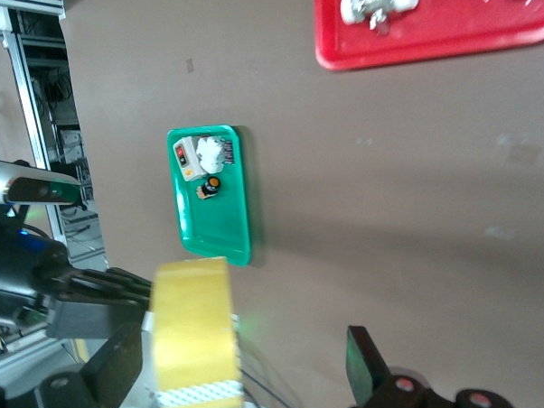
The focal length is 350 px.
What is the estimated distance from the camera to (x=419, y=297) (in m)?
0.597

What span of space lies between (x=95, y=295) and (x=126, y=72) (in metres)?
0.909

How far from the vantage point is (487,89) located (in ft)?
1.525

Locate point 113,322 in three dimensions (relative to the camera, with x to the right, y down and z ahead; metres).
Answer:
(-0.129, 0.097, 0.282)

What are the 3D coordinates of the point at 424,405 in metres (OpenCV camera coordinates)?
(0.043, 0.057, 0.098)

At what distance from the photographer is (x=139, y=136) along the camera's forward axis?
1.059 meters

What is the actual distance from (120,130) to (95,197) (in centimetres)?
39.5

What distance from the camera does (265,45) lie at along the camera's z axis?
0.680 m

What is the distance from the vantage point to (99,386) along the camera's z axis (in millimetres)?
113

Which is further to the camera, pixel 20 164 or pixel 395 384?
pixel 20 164

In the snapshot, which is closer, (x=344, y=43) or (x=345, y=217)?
(x=344, y=43)

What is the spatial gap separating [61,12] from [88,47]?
0.193 m

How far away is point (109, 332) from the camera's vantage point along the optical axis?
0.282 meters

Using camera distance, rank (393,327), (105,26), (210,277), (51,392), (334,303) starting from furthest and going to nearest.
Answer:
(105,26) > (334,303) > (393,327) > (210,277) > (51,392)

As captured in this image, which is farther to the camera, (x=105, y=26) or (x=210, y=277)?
(x=105, y=26)

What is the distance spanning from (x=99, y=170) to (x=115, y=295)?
113.8cm

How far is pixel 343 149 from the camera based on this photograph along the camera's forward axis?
62.4 centimetres

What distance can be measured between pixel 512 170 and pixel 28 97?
2.075 meters

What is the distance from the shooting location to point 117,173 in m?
1.209

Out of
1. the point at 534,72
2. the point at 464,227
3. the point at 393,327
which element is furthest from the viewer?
the point at 393,327

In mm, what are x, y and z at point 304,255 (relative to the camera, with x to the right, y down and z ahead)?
(68, 111, 745)

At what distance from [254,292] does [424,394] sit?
801 millimetres

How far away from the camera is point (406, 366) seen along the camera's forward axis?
0.645 m
